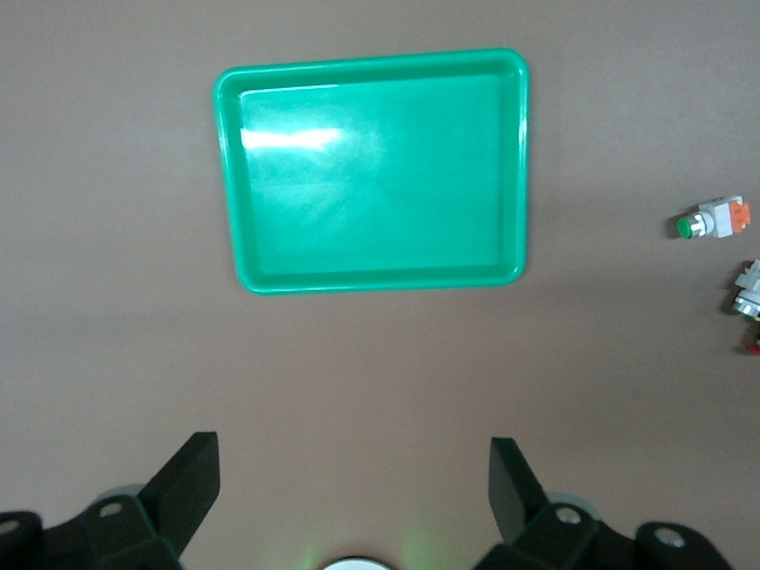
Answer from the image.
Point to the green tray, then give the depth in centimeters. (x=374, y=172), 53.0 centimeters
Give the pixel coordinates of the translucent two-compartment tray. Not in this picture
